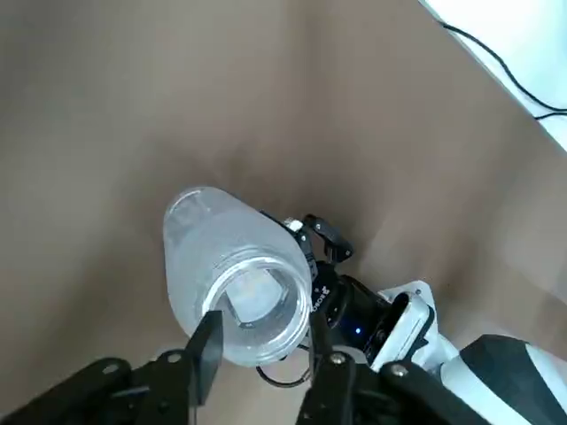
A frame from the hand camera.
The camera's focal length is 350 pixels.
Is distance camera to the spot at (281, 78) smaller than 75 cm? True or false?
True
Figure out the depth difference between the spot at (512, 404) and the closer spot at (25, 411)
Use a full sentence.
The spot at (512, 404) is more remote from the camera than the spot at (25, 411) by 20.8 cm.
Is the spot at (52, 317) nearer to the camera than the spot at (352, 233), or the other way round? Use a full sentence.
Of the spot at (52, 317) and the spot at (352, 233), the one nearer the lens is the spot at (52, 317).
Find the distance between the spot at (470, 403) and the camera. Use a full sentence.
Along the camera's viewing axis, the spot at (470, 403) is 30.7 cm out.
Work out how far the spot at (129, 234) is from the spot at (470, 403). Use a full sentence.
The direct distance between the spot at (129, 234) and the spot at (470, 403) works out to 37.0 cm.
Say how far the spot at (281, 78) is from the spot at (25, 411). Use a full sentence.
The spot at (281, 78) and the spot at (25, 411) are 38.3 cm apart.
